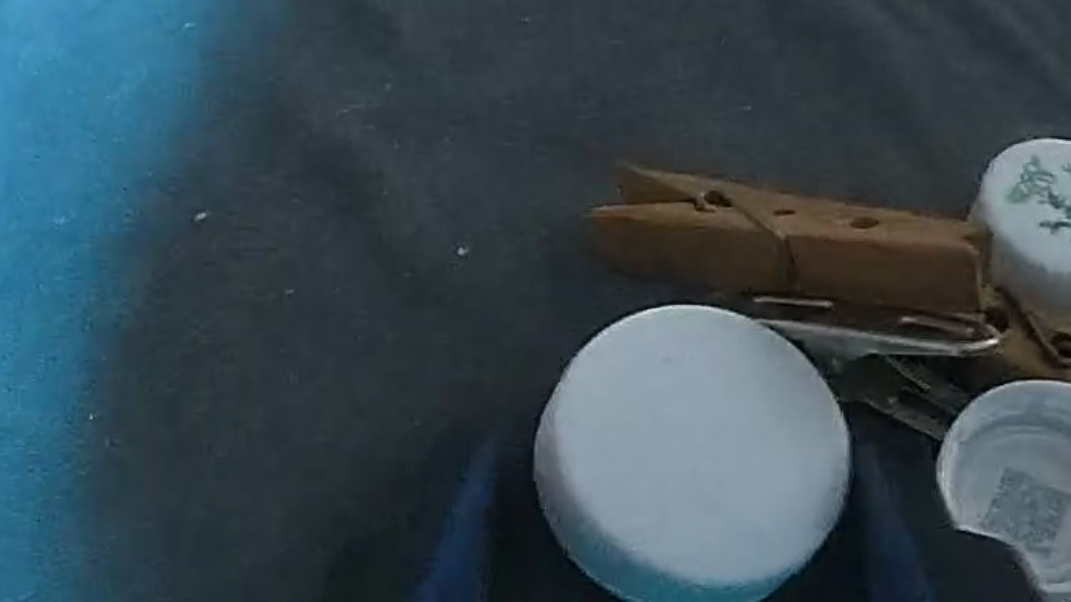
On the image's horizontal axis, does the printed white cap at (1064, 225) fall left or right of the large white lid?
Right.
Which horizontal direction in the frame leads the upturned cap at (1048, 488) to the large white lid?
Left.
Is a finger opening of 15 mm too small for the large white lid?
Yes.
